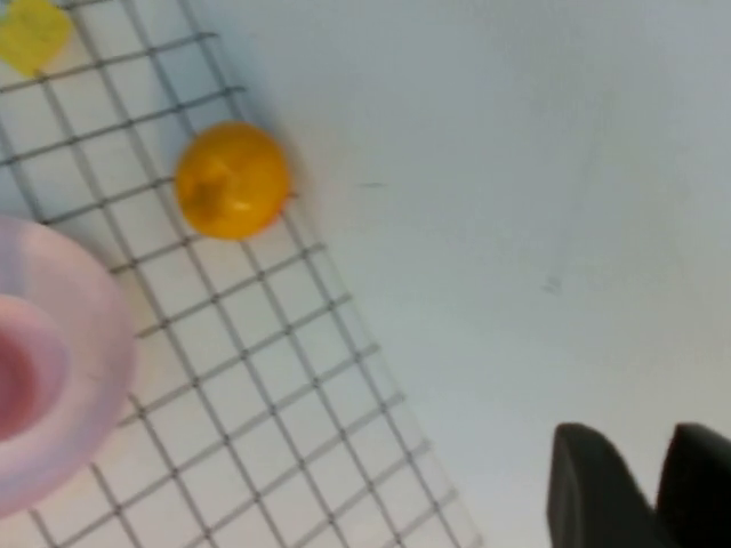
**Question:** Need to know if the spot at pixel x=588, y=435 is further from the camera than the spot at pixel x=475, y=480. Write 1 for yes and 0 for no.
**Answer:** 0

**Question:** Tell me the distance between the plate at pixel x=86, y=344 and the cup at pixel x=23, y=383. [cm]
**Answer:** 4.5 cm

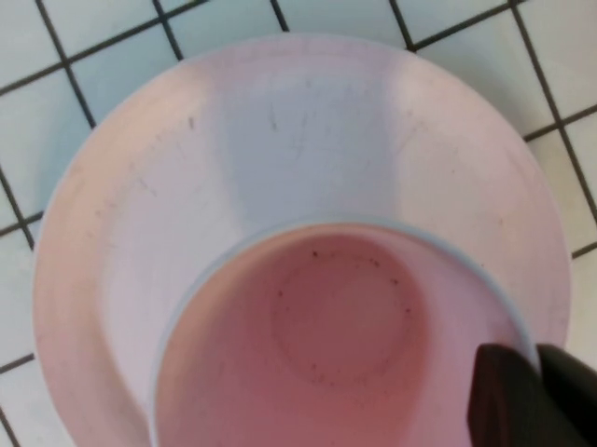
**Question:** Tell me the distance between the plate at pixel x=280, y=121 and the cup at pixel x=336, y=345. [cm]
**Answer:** 10.0 cm

